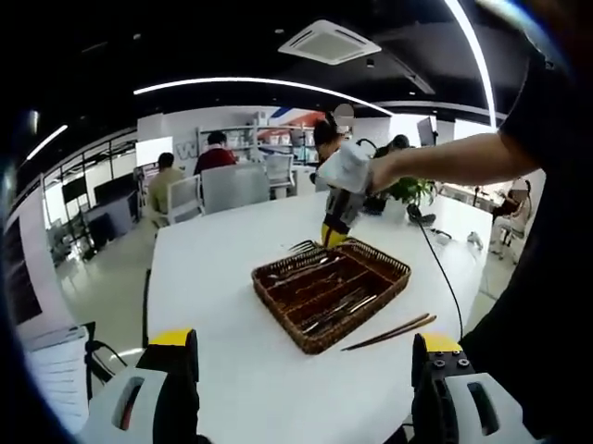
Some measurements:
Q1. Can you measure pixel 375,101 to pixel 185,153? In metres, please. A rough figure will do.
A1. Around 4.96m

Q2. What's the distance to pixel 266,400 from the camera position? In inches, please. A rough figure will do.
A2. Around 9in

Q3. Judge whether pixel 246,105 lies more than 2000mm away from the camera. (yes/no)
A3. Yes

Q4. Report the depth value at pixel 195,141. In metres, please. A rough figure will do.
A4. Around 3.47m

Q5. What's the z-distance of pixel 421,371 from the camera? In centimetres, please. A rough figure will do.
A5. Around 6cm

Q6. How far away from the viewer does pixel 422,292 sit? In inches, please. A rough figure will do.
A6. Around 18in

